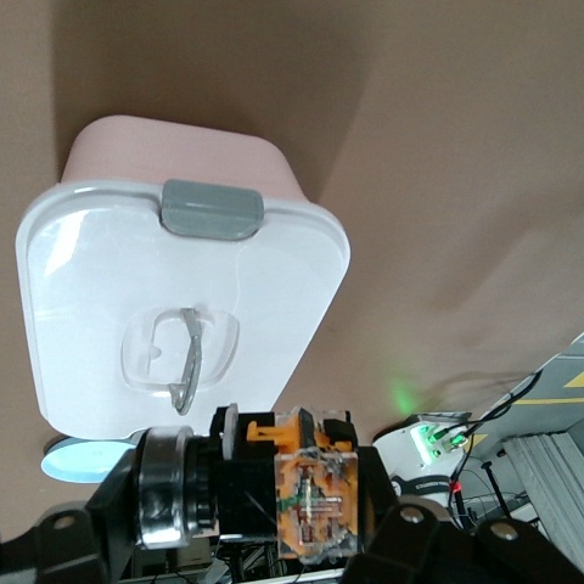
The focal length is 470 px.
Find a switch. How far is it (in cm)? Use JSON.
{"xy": [297, 489], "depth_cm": 12.8}
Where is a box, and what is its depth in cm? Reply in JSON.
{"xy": [97, 304], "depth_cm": 34.3}
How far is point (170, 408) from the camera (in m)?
0.478
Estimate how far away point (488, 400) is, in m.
1.022
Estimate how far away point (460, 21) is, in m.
0.391
